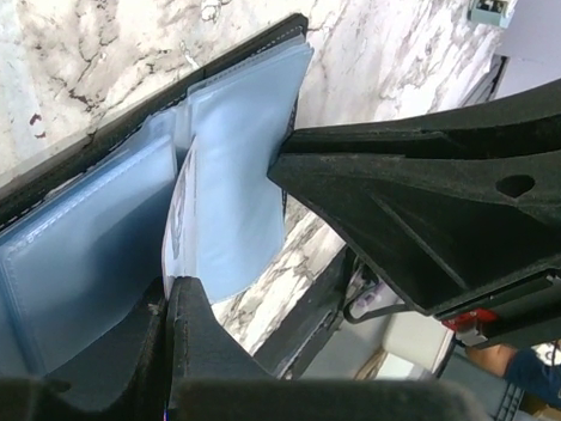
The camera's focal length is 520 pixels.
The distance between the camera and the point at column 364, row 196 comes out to 7 inches.
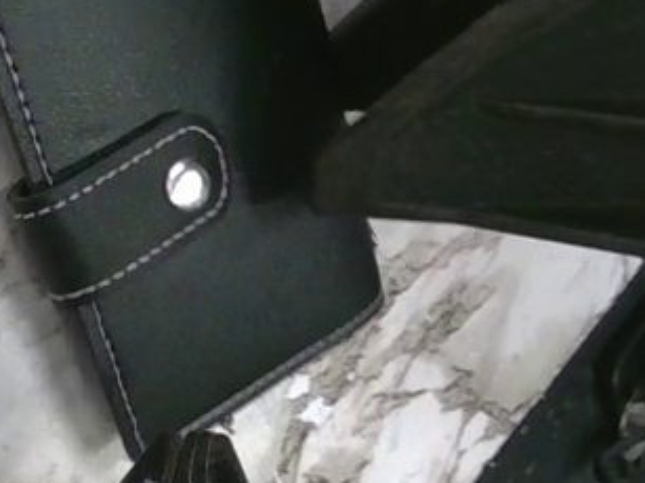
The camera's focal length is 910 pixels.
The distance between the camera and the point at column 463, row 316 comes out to 11 inches.
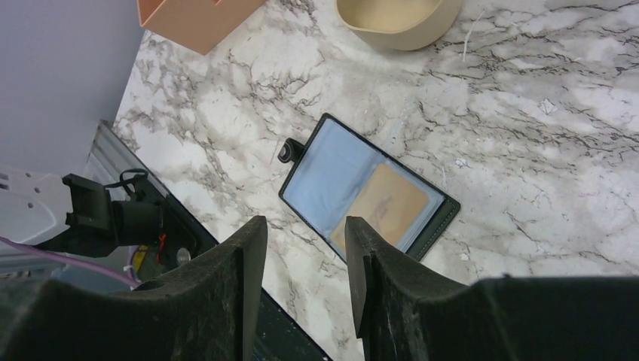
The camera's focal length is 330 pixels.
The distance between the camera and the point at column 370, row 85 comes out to 12 inches.
